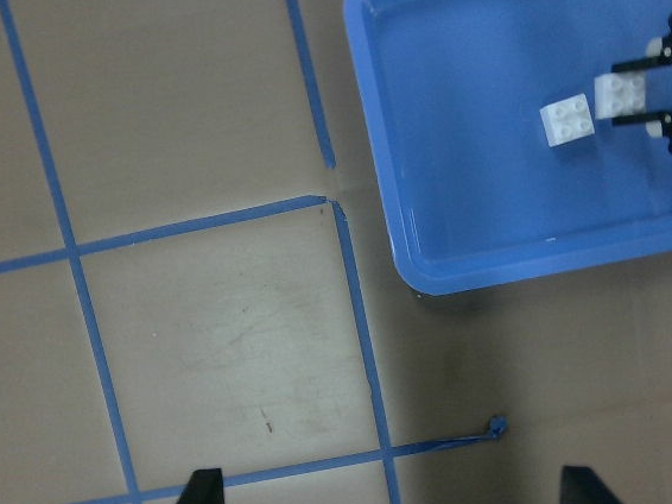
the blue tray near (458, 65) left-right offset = Right 75 millimeters
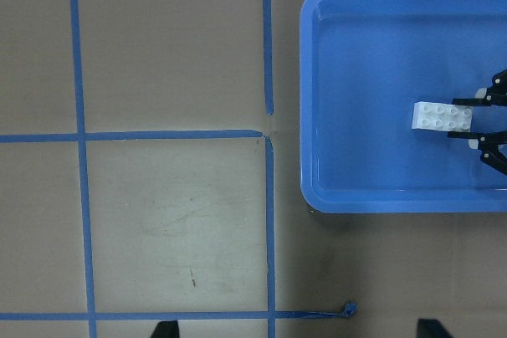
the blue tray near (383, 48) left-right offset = Right 126 millimeters
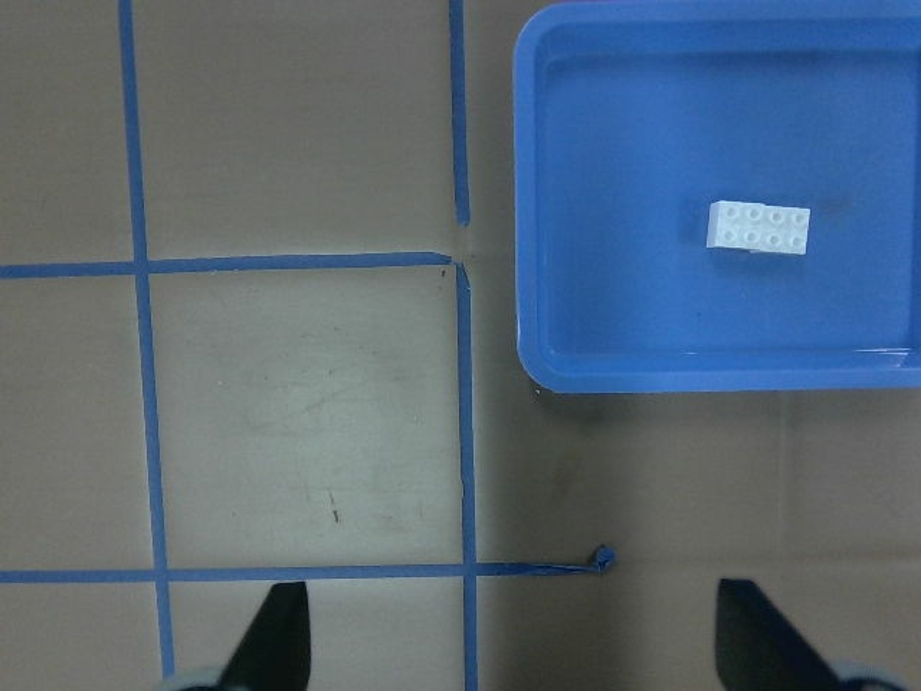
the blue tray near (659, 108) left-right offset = Right 126 millimeters
